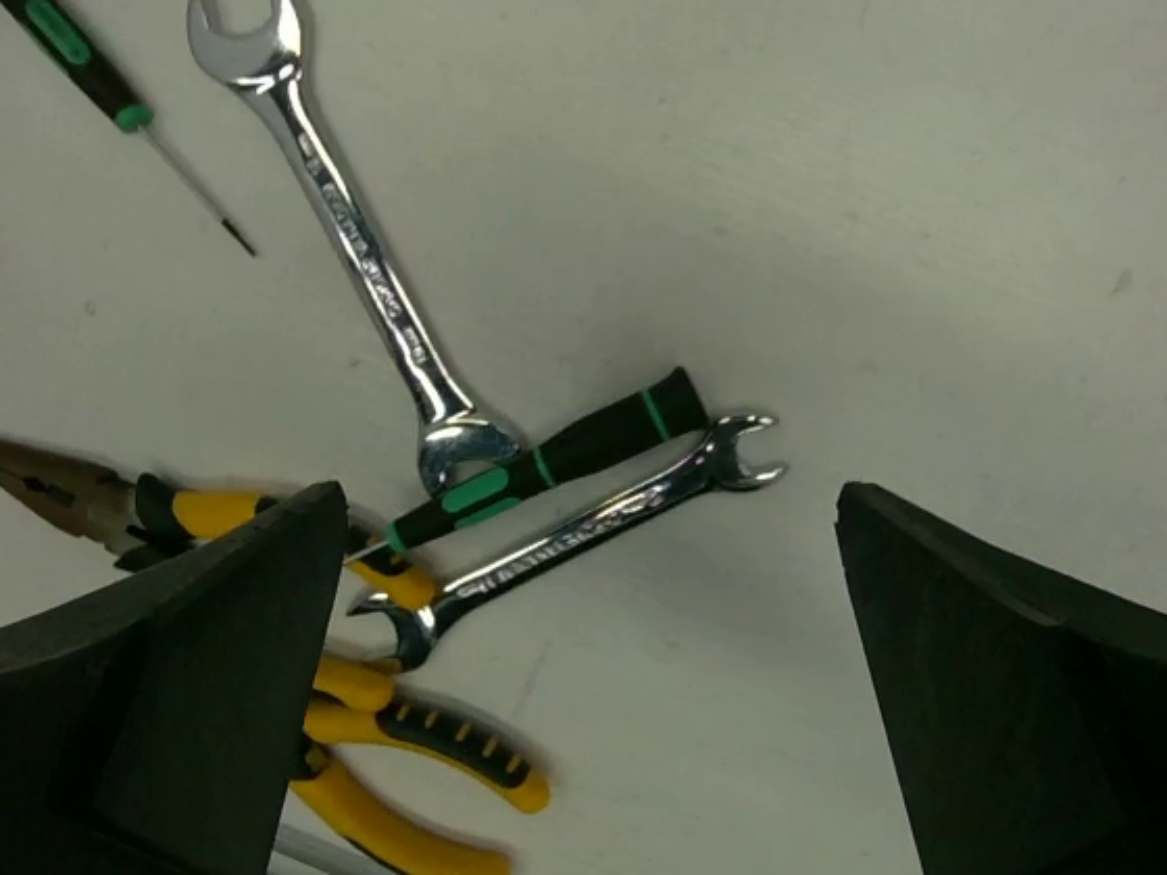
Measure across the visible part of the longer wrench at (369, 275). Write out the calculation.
Actual size: about 13.4 cm
Edges: (248, 32), (465, 466)
Apparent size = sqrt((465 - 248)^2 + (466 - 32)^2) = 485 px
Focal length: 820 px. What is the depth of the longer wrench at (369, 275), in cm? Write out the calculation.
Distance from the camera = focal length * actual size / apparent size = 820 * 13.4 / 485 = 22.7 cm
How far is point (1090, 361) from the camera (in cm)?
22.8
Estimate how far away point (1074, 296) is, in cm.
22.5
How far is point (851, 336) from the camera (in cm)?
23.0
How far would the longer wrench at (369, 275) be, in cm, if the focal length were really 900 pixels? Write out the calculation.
Distance from the camera = focal length * actual size / apparent size = 900 * 13.4 / 485 = 24.9 cm
